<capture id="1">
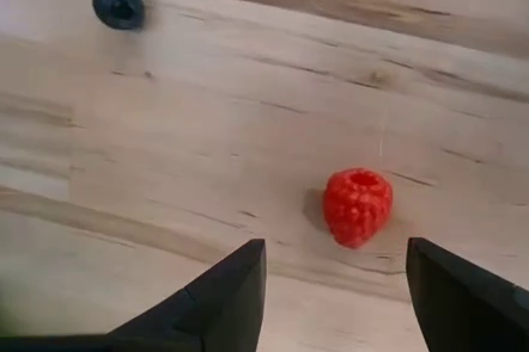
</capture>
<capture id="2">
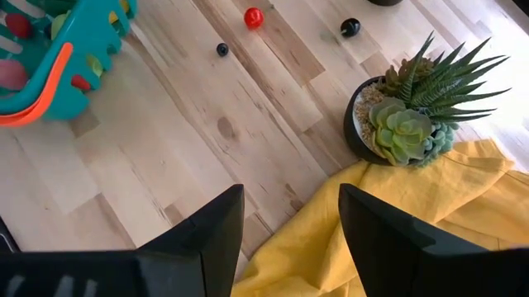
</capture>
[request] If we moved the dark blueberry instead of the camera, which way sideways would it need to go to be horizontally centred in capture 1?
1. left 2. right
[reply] 2
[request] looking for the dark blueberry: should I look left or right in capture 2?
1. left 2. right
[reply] 2
